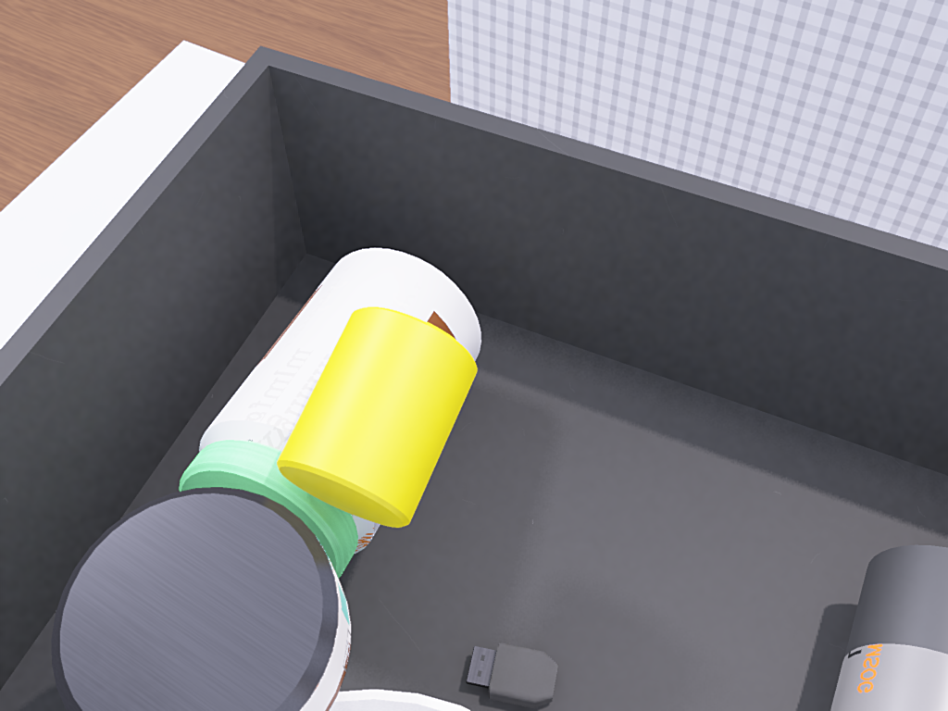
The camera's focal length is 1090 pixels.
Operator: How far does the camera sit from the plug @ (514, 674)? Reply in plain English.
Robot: I'd say 40.6 centimeters.
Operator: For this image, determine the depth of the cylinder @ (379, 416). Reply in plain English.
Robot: 33.7 centimeters, roughly.
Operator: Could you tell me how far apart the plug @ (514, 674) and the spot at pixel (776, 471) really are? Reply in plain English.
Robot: It's about 14.7 centimeters.
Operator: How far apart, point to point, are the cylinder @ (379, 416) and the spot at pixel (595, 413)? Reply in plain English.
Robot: About 17.0 centimeters, straight-line.
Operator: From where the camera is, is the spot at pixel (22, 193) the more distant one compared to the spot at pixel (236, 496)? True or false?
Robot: True
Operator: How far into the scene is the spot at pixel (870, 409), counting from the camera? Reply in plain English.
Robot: Somewhere near 45.3 centimeters.
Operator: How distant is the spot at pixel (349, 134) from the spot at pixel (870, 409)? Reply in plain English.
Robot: It comes to 24.6 centimeters.
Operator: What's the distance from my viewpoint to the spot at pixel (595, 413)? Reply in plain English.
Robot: It's roughly 48.5 centimeters from the lens.
